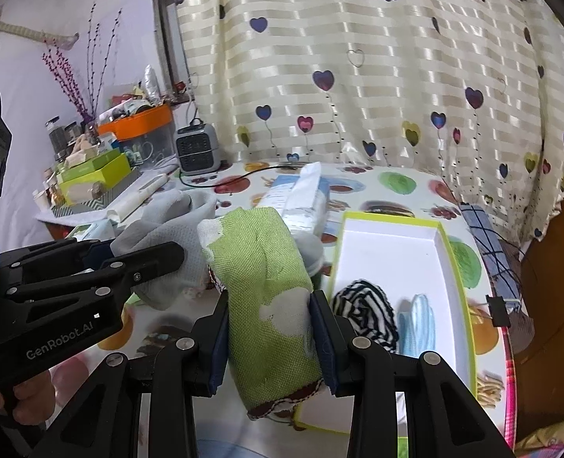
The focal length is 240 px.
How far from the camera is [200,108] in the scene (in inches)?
25.14

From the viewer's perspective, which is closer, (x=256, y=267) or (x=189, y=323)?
(x=256, y=267)

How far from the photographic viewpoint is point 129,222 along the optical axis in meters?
0.452

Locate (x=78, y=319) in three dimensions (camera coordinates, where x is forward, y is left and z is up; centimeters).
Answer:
(5.9, 7.3, -3.2)

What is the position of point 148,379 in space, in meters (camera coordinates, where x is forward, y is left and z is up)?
(0.057, 0.042, -0.048)

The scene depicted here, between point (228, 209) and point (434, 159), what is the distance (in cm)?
58.0

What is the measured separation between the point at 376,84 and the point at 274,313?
0.655 m

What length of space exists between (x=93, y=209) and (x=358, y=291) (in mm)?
714

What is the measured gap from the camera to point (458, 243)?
0.991 ft

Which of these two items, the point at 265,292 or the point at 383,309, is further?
the point at 383,309

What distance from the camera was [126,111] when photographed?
62.0cm

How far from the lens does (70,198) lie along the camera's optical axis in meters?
0.517

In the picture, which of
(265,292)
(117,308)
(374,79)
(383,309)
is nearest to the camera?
(117,308)

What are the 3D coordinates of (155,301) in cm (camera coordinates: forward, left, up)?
(13.2, 7.9, -4.5)

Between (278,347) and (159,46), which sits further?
(159,46)

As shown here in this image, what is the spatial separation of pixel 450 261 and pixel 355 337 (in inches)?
9.79

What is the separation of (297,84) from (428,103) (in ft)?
1.208

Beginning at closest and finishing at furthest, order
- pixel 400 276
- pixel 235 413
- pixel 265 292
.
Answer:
1. pixel 265 292
2. pixel 235 413
3. pixel 400 276

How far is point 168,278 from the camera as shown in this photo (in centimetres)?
13.3

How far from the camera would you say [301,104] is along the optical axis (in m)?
0.621

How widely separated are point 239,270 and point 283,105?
63.3cm

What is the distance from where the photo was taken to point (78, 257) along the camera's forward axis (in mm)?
114

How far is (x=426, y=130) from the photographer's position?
0.542 metres
